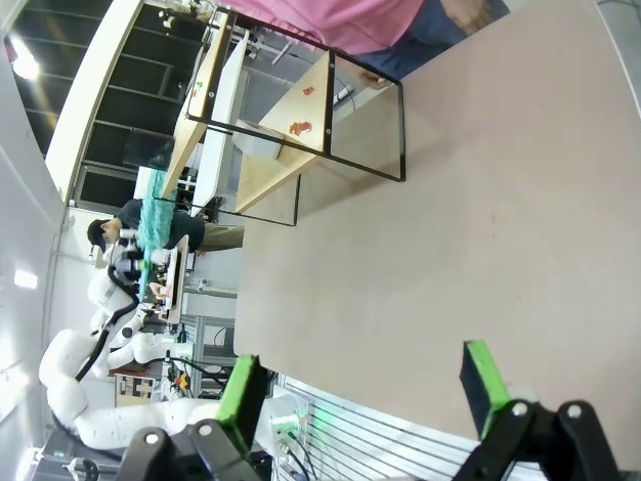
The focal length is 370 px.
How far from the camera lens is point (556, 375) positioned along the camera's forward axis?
321 millimetres

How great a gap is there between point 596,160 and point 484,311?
0.753ft

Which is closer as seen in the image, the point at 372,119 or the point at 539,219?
the point at 539,219

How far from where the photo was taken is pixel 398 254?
24.03 inches

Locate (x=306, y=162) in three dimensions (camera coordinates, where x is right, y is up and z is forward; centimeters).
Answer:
(-2.1, 12.3, 57.6)

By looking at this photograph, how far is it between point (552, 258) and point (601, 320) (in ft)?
0.306

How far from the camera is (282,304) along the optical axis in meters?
1.011

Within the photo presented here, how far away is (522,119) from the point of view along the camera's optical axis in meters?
0.416

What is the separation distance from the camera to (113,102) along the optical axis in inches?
147.02

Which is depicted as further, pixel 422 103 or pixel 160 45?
pixel 160 45

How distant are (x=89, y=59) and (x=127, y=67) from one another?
0.503 meters

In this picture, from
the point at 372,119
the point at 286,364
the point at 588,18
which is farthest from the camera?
the point at 286,364

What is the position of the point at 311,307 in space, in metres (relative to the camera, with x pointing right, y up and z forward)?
(-0.020, -0.156, 0.855)

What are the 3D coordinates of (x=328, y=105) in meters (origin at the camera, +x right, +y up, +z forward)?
(0.012, 0.206, 0.544)

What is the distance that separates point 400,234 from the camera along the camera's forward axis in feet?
2.022

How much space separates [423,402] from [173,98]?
4471 mm

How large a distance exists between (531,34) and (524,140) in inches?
6.53

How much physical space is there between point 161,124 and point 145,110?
27.0 centimetres

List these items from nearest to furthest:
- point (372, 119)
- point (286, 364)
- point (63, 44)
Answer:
point (372, 119) → point (286, 364) → point (63, 44)

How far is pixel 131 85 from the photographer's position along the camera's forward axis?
3.799 metres

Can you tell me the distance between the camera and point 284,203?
3.713 ft

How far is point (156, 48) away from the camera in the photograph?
3.862 meters

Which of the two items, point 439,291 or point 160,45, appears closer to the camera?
point 439,291
